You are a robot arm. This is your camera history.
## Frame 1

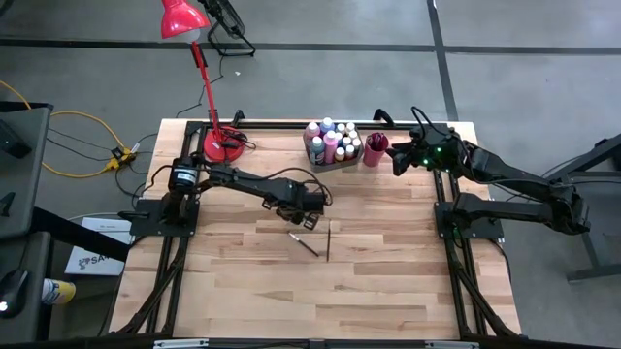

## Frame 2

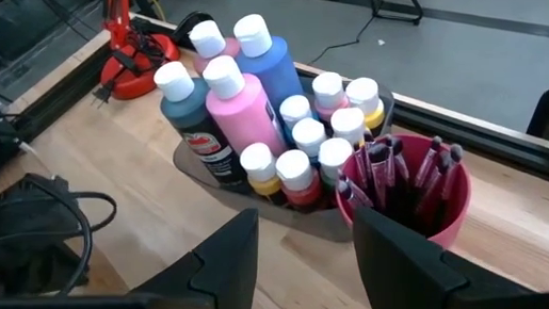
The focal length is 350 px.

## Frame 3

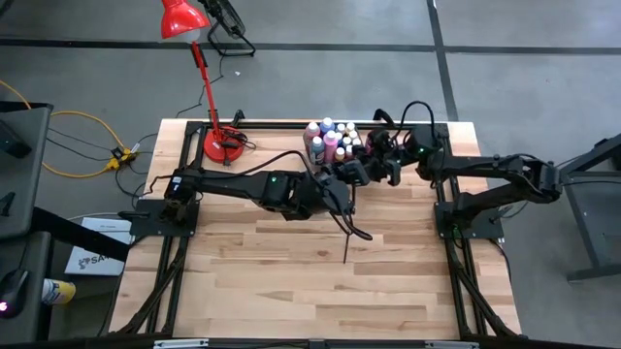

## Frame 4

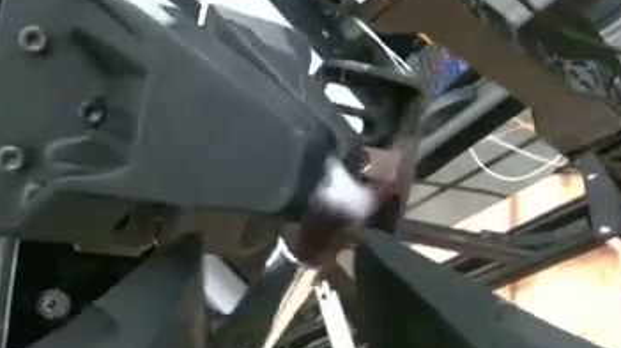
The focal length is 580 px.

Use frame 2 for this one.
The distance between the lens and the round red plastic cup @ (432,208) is 23 cm.
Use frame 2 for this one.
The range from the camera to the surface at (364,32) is 184 cm.
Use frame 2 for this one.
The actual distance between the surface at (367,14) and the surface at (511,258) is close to 189 cm.
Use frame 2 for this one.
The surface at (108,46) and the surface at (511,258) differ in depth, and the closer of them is the surface at (511,258).
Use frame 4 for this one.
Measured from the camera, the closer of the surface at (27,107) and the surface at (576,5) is the surface at (27,107).
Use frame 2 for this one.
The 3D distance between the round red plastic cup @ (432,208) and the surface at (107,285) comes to 35 cm.
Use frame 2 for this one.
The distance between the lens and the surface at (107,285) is 39 cm.
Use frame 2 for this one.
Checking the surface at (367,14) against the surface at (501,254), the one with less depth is the surface at (501,254).
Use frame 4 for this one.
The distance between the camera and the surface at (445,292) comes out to 8 cm.
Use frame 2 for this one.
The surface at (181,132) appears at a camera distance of 32 cm.
